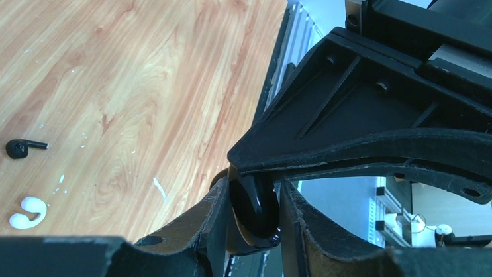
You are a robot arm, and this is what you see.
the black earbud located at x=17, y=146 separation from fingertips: 23.8 cm.
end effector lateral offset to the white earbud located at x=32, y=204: 19.7 cm to the left.
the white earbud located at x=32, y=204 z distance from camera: 25.0 cm.
